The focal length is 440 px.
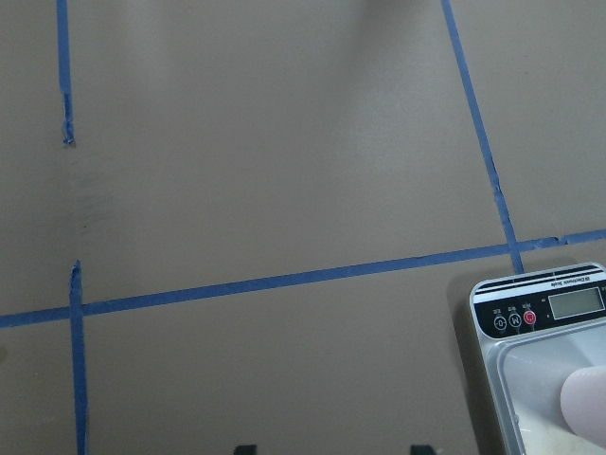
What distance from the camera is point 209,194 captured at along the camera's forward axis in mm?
402

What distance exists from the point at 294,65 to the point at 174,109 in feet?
0.415

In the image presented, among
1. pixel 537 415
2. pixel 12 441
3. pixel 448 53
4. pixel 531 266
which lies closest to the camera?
pixel 12 441

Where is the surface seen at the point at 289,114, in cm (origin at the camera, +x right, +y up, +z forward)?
(-1.4, 11.3, 43.1)

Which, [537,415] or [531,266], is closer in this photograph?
[537,415]

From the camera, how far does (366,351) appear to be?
0.389 metres

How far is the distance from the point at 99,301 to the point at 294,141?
225 millimetres

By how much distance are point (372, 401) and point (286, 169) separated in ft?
0.729

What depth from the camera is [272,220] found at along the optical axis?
405 millimetres

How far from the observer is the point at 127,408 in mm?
353

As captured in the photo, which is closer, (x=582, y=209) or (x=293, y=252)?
(x=293, y=252)

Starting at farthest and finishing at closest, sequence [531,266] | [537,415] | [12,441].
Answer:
[531,266]
[537,415]
[12,441]

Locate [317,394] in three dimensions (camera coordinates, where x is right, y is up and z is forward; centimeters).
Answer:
(1.2, -14.0, 37.5)

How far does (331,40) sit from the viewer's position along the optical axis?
0.457 metres

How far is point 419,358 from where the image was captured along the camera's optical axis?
1.290 feet

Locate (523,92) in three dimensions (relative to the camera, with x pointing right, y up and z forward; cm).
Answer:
(23.6, 14.8, 47.3)

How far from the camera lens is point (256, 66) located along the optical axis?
0.439 meters

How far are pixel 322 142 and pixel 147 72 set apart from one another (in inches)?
7.11

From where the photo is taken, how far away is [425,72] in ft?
1.520

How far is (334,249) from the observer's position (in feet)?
1.332

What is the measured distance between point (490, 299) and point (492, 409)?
9.7 cm

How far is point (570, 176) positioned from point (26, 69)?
0.544 meters

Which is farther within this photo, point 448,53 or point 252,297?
point 448,53
